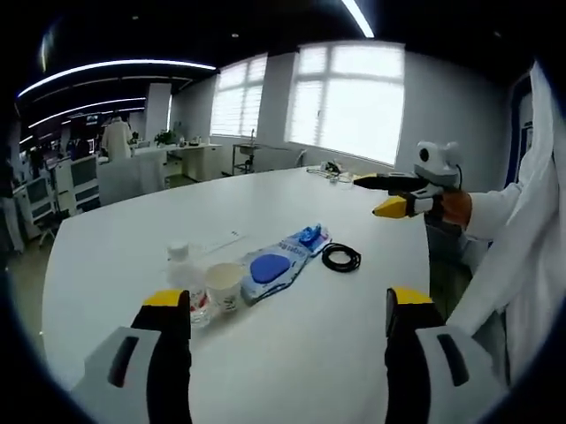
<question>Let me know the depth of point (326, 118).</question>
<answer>about 241 centimeters</answer>
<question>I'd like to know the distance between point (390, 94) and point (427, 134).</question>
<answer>about 69 centimeters</answer>
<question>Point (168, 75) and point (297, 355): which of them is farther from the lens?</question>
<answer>point (168, 75)</answer>
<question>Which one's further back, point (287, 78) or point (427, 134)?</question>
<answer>point (287, 78)</answer>
